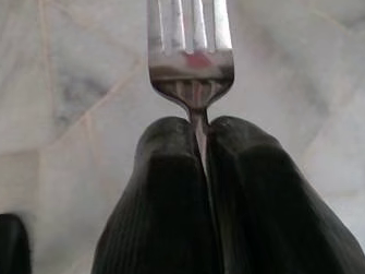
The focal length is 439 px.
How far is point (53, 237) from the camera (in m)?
0.688
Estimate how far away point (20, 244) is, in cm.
67.5
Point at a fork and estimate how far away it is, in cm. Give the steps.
Pixel: (192, 67)
Opposite edges: (148, 57), (231, 55)
Span in pixels = √((231 − 148)² + (57 − 55)²) = 83 px
Actual span ≈ 2.3 cm
Distance = focal length × actual span / span in pixels = 439 × 2.3 / 83 = 12.2 cm
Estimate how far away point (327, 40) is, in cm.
68.2
